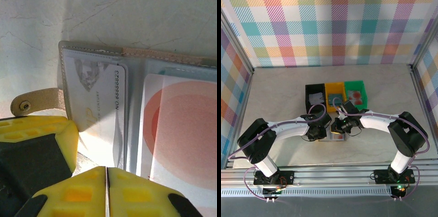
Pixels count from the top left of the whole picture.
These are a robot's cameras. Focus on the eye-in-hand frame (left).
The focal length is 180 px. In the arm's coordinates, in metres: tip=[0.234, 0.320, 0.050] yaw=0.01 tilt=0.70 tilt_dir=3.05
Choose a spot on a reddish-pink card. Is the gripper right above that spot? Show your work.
Reddish-pink card: pixel (202, 135)
Going straight down, the gripper lands at: (143, 143)
Error right in the image ≈ 0.033 m
Error up in the image ≈ 0.019 m
Image right, in the arm's axes = (cos(yaw), sin(yaw)) = (cos(0.01), sin(0.01)) = (1.000, 0.010)
Image up, in the arm's axes = (-sin(yaw), cos(yaw)) = (-0.010, 1.000)
Move = error right × image right + error up × image up = 0.033 × (1.000, 0.010) + 0.019 × (-0.010, 1.000) = (0.033, 0.019) m
New position = tip + move = (0.234, 0.320) + (0.033, 0.019) = (0.267, 0.339) m
Distance to move = √(0.033² + 0.019²) = 0.038 m
Lined up (within 0.02 m)? 0.038 ≥ 0.02, so no
